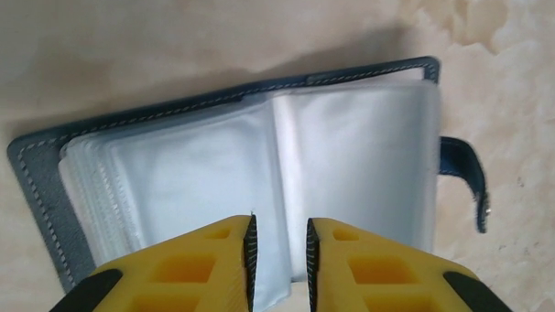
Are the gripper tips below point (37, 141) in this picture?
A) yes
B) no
A) yes

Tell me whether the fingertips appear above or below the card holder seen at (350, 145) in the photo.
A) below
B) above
A) below

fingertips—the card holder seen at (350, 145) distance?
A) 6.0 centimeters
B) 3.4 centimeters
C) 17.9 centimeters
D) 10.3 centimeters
A) 6.0 centimeters

